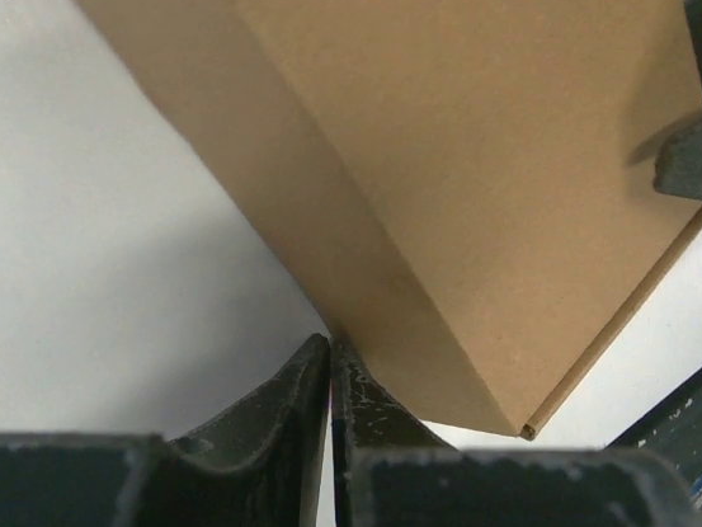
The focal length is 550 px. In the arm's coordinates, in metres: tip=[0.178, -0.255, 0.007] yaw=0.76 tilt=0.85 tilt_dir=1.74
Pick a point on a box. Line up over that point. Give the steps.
Box: at (423, 114)
Going straight down, the gripper lands at: (323, 342)
Error right in the picture ≈ -0.011 m, after correcting for the viewing angle (in raw pixels, the point is right of the landing spot)
Error up in the picture ≈ 0.056 m
Picture right, in the arm's axes = (cos(yaw), sin(yaw)) = (cos(0.76), sin(0.76)) = (0.725, 0.689)
Picture up, in the arm's axes = (-sin(yaw), cos(yaw)) = (-0.689, 0.725)
Move = error right × picture right + error up × picture up = -0.011 × (0.725, 0.689) + 0.056 × (-0.689, 0.725) = (-0.047, 0.033) m
Goal = tip + move = (0.178, -0.255) + (-0.047, 0.033) = (0.131, -0.222) m
Distance to move = √((-0.047)² + 0.033²) = 0.057 m
Lined up to begin with (within 0.02 m)? 0.057 ≥ 0.02, so no
